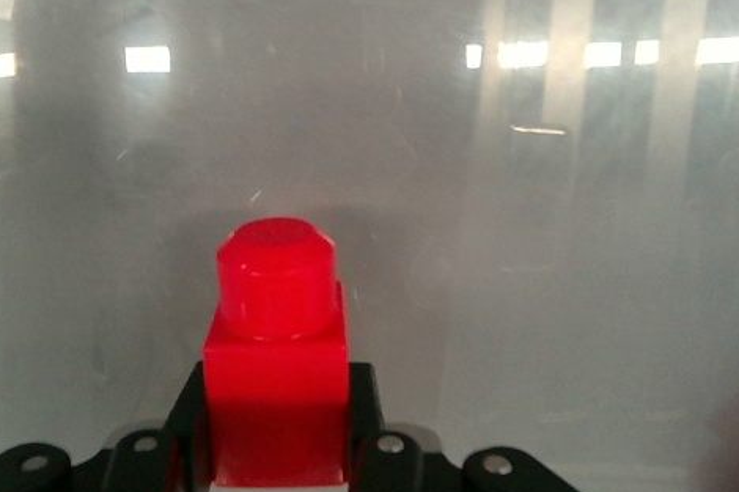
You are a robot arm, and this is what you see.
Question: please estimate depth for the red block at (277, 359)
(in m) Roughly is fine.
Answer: 0.13

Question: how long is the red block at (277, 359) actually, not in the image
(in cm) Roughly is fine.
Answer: 6

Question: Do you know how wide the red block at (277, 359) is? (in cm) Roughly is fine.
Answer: 3

